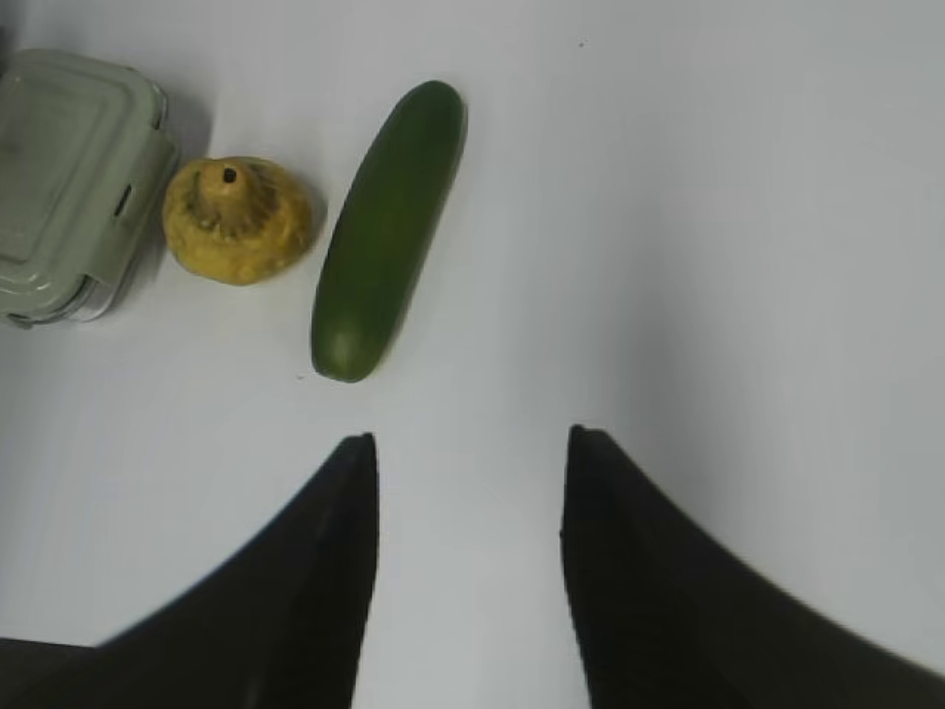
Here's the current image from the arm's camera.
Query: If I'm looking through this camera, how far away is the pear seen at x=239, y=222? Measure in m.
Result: 0.357 m
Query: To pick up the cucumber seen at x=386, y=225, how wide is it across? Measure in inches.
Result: 2.0 in
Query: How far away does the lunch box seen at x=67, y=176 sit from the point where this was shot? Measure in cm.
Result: 37.8 cm
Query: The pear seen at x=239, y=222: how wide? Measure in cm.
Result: 7.8 cm
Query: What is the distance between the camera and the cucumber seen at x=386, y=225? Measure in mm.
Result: 374 mm
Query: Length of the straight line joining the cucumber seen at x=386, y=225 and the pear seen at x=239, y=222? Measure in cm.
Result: 7.2 cm
